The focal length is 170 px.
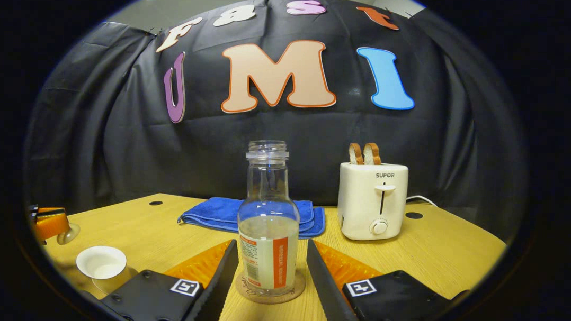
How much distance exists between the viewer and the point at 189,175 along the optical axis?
0.607m

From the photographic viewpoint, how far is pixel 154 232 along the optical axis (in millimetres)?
282

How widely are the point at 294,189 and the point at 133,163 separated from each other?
0.865 metres

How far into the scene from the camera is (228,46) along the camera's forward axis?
0.538m

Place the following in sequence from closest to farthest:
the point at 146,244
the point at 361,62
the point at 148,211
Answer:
the point at 146,244
the point at 148,211
the point at 361,62

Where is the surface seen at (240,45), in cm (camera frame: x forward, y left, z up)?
(53.1, 17.6, 55.2)

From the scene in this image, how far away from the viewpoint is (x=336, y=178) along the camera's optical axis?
538 millimetres

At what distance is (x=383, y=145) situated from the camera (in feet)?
1.627

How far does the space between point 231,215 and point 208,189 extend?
25.6cm

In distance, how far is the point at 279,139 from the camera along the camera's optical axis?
1.793ft

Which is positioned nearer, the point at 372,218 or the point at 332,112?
the point at 372,218

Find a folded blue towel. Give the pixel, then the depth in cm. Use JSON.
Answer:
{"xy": [219, 214], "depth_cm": 40.6}

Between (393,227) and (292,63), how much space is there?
0.627m

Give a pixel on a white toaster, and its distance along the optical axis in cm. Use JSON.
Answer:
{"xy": [372, 200], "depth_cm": 27.6}

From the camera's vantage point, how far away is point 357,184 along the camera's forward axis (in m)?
0.293

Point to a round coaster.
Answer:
(271, 299)

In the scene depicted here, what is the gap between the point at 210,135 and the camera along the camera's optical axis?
575 millimetres

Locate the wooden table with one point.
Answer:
[445,256]

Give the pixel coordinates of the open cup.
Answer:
[101,262]

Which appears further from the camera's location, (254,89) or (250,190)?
(254,89)

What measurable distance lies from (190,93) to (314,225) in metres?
0.691

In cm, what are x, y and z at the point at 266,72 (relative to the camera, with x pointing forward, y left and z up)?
(52.7, 6.3, 36.0)
